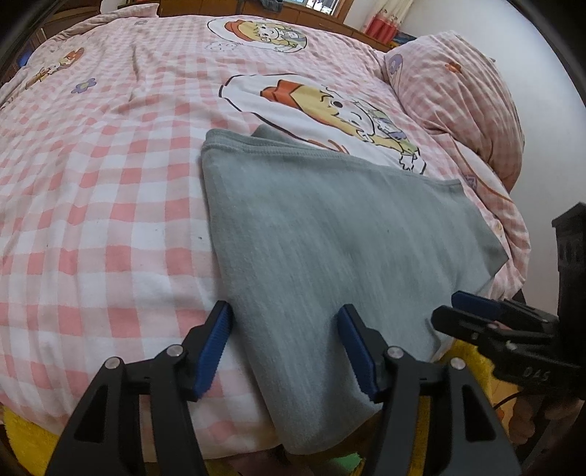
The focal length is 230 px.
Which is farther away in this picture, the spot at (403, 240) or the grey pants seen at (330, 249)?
It would be the spot at (403, 240).
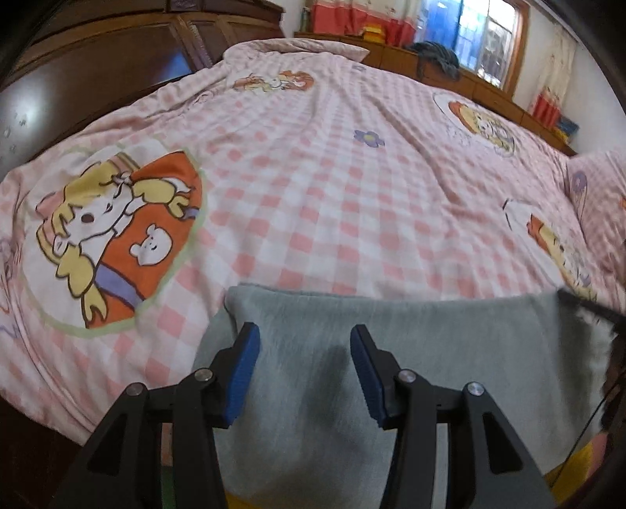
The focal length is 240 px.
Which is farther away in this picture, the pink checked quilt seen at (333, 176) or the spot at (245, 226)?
It would be the pink checked quilt seen at (333, 176).
